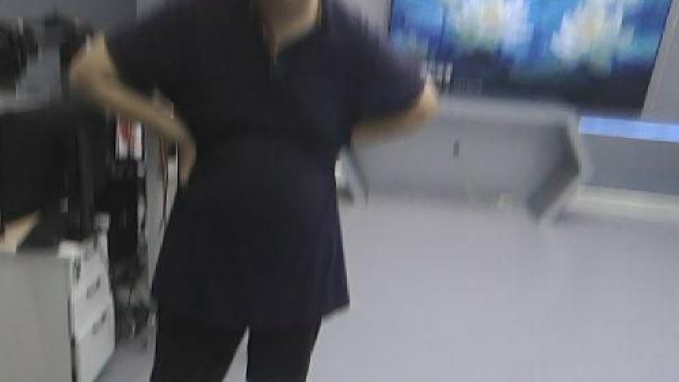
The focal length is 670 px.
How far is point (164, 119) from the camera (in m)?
1.140
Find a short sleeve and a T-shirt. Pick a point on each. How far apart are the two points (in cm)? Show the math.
Short sleeve: at (148, 48), depth ≈ 106.6 cm
T-shirt: at (251, 255), depth ≈ 116.0 cm
Offset in the image plane ≈ 36.1 cm
Depth offset = 116.0 - 106.6 = 9.4 cm
Straight-line distance = sqrt(offset in the image plane^2 + depth offset^2) = sqrt(36.1^2 + 9.4^2) = 37.3 cm
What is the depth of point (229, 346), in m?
1.308
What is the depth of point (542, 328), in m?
2.749
